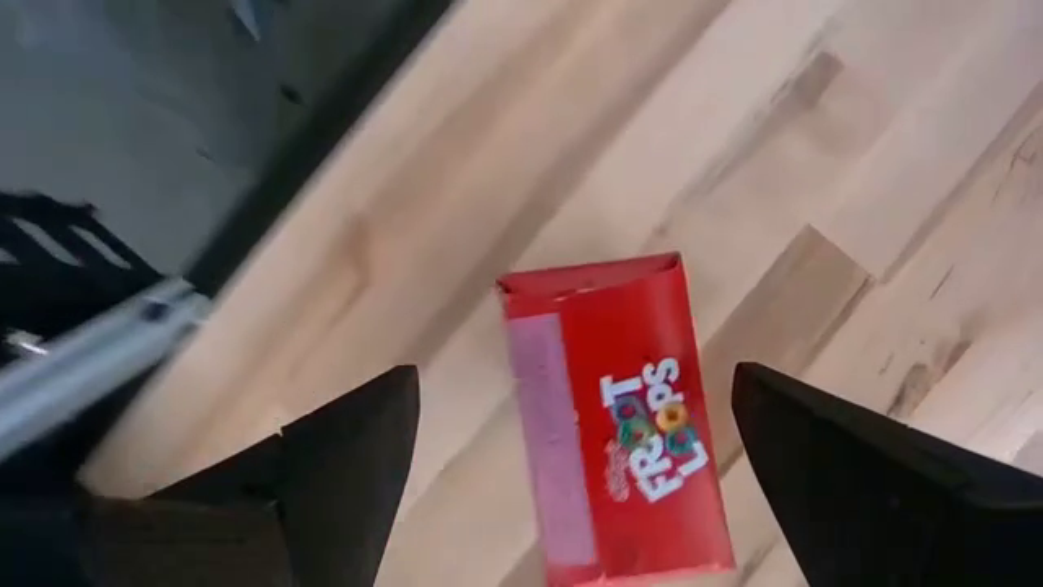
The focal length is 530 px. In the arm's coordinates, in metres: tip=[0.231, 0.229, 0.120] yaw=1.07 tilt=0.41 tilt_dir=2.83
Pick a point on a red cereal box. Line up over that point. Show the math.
Red cereal box: at (616, 419)
Where the gripper would land: (584, 384)
Gap right in the picture ≈ 0.007 m
Gap up in the picture ≈ -0.006 m
Picture right, in the arm's axes = (cos(yaw), sin(yaw)) = (cos(1.07), sin(1.07)) = (0.480, 0.877)
Picture up, in the arm's axes = (-sin(yaw), cos(yaw)) = (-0.877, 0.480)
Move = gap right × picture right + gap up × picture up = 0.007 × (0.480, 0.877) + (-0.006) × (-0.877, 0.480) = (0.009, 0.003) m
Goal = tip + move = (0.231, 0.229) + (0.009, 0.003) = (0.240, 0.232) m
Length of the move = √(0.009² + 0.003²) = 0.009 m
Lined up to begin with (within 0.02 m)? 0.009 < 0.02, so yes
